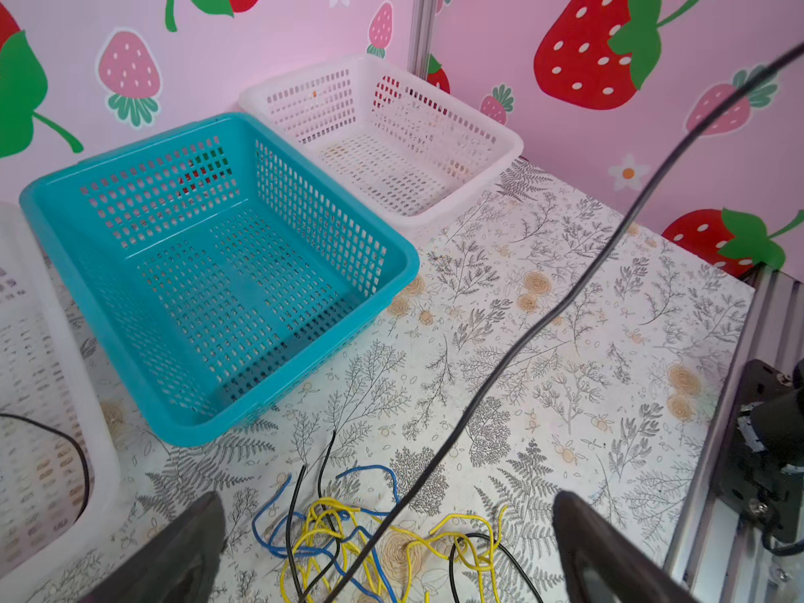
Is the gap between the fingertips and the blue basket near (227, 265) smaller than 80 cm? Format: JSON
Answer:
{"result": true}
